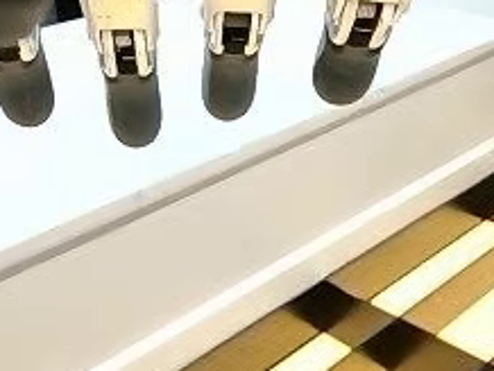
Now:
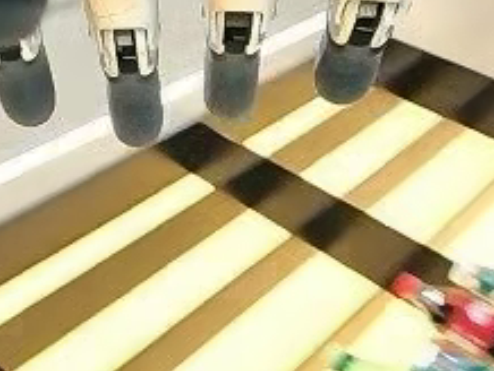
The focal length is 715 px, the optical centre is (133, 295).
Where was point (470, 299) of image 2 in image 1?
out of view
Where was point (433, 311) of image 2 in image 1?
out of view
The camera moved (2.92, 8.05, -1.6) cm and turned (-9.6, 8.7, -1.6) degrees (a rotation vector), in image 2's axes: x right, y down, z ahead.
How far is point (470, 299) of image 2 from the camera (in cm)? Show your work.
In image 1: out of view, so can't triangulate
Depth by eye ~ 89.2 cm
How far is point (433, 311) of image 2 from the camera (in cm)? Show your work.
In image 1: out of view, so can't triangulate
Depth by eye ~ 92.9 cm
